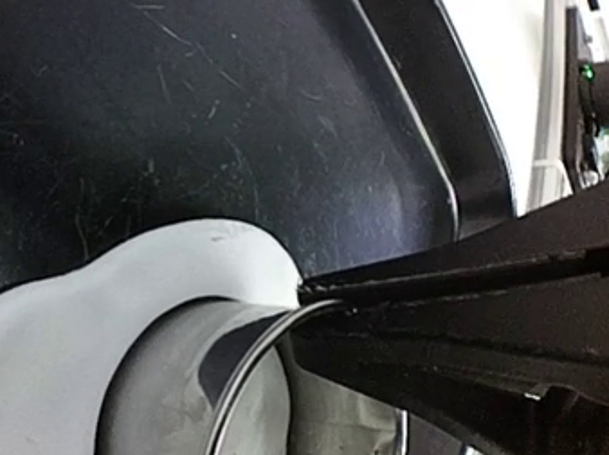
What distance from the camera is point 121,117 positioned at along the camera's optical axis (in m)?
0.113

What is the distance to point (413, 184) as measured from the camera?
8.92 inches

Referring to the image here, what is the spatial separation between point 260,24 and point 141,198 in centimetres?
6.5

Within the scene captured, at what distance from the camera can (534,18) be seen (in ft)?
1.332

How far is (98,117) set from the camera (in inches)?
4.24

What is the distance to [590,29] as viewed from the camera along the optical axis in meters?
0.524

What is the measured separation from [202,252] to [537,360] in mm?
70

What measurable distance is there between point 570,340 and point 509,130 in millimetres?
244

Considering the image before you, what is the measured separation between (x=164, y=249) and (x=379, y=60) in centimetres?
12.3

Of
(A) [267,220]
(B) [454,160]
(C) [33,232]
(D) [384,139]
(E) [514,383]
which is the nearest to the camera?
(C) [33,232]

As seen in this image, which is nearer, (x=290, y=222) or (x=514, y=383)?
(x=514, y=383)

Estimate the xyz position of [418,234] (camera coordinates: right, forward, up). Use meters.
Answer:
(0.043, 0.228, -0.003)

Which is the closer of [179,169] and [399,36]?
[179,169]

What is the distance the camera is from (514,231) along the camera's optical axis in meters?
0.118

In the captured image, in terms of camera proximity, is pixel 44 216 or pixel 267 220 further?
pixel 267 220

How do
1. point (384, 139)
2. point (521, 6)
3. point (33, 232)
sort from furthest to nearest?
1. point (521, 6)
2. point (384, 139)
3. point (33, 232)

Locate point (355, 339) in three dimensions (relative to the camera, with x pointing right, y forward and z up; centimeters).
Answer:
(1.1, 12.8, -2.3)

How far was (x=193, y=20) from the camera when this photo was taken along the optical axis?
13.3cm

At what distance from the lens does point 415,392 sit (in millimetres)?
131

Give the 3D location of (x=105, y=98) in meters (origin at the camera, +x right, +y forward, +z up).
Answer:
(-0.037, 0.110, 0.025)

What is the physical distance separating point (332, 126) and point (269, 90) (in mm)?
31

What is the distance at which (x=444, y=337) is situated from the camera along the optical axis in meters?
0.115

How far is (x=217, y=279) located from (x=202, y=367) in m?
0.030
